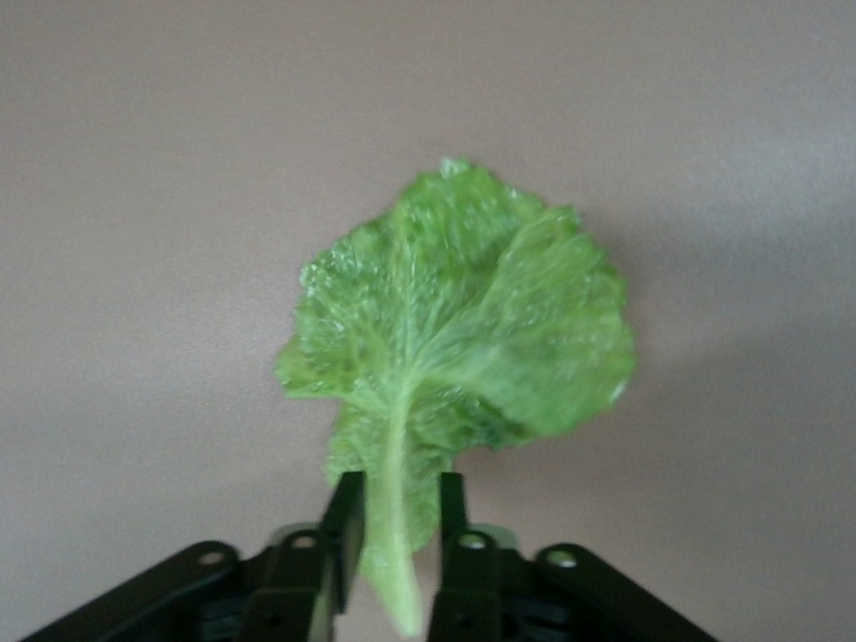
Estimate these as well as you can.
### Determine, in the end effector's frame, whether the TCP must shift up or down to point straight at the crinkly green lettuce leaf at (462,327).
up

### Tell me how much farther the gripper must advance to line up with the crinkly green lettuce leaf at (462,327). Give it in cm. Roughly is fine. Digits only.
3

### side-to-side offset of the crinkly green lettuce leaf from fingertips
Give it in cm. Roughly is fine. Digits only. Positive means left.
-2

